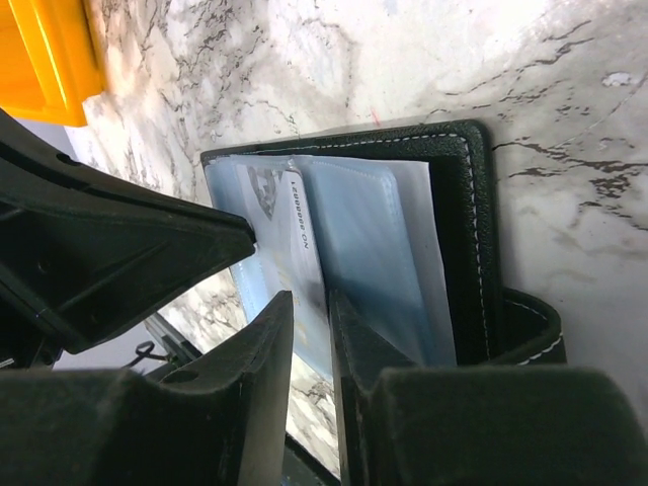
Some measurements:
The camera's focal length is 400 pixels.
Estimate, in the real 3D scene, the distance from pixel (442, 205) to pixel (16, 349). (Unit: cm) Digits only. 16
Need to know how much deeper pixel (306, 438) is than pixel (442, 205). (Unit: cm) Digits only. 17
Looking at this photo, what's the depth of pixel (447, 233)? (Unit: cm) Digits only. 10
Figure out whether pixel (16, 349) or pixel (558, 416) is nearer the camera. pixel (558, 416)
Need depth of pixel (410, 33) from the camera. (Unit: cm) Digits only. 9
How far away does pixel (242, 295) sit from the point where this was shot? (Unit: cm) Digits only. 22
